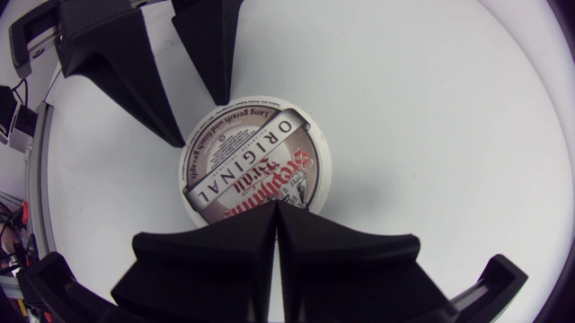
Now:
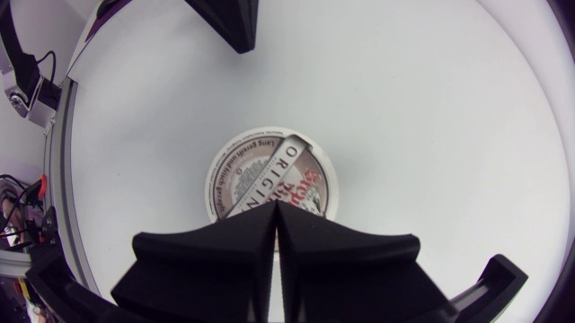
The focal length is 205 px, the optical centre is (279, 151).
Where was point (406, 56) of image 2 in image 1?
[382, 61]
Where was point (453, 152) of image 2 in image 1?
[443, 188]
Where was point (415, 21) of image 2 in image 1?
[396, 14]
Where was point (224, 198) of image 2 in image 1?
hidden
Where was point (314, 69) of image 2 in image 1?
[255, 90]
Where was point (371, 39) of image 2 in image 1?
[335, 42]
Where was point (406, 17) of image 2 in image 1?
[384, 11]
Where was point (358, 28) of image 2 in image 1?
[320, 29]
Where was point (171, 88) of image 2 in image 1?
[117, 119]
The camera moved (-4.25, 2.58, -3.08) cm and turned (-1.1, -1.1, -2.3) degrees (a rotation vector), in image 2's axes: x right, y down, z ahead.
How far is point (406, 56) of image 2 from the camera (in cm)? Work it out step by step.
Match in image 1: (382, 61)
Lens distortion: too large to triangulate
Depth: about 16.2 cm
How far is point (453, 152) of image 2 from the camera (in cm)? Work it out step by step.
Match in image 1: (443, 188)
Lens distortion: too large to triangulate
Depth: about 13.3 cm
